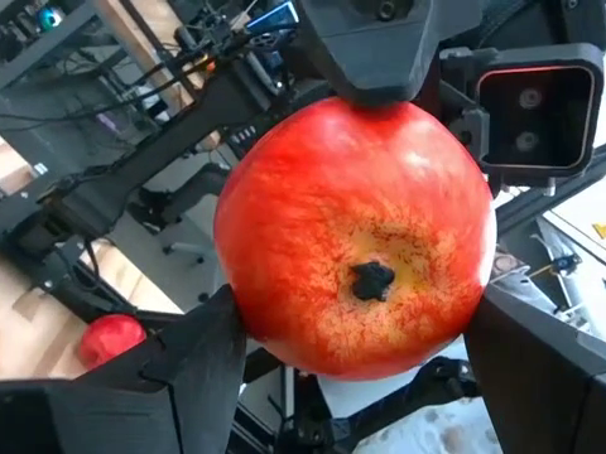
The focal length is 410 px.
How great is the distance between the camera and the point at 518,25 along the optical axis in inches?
7.93

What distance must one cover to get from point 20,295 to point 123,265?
21.9 cm

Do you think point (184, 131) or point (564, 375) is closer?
point (564, 375)

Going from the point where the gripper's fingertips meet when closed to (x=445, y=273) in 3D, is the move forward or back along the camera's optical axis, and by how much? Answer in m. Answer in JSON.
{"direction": "back", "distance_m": 0.023}

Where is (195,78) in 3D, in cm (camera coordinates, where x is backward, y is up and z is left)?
(-177.5, 63.9, 46.5)

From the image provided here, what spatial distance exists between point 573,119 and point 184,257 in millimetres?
2720

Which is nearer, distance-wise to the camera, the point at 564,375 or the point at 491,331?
the point at 564,375

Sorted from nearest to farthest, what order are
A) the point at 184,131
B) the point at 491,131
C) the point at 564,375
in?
1. the point at 564,375
2. the point at 491,131
3. the point at 184,131

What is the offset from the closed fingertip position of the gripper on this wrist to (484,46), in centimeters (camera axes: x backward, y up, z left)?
(-9.8, 11.3, -8.0)

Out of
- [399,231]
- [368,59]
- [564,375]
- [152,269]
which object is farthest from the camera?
[152,269]

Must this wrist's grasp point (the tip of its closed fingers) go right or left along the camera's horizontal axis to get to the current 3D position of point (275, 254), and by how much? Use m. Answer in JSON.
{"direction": "left", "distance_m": 0.018}

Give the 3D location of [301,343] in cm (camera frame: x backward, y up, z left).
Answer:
(-8.9, -2.6, 0.0)

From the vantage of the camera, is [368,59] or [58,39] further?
[58,39]

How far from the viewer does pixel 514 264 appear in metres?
2.270

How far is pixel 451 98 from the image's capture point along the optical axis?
0.558 ft

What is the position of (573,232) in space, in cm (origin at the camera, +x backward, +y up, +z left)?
(-250.0, -3.6, -169.2)

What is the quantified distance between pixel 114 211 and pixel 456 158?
537 mm

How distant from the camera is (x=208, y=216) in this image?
10.220 feet

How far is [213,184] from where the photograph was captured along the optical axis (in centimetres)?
248.3

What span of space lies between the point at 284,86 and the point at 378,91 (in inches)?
16.66

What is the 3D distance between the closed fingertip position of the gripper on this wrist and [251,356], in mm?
597

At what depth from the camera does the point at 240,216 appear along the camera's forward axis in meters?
0.090

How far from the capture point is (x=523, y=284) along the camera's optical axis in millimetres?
2121

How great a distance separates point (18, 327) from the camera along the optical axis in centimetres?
51.0

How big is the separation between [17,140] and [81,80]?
0.924 m

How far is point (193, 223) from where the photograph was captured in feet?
9.691

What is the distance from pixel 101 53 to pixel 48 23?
0.535 m
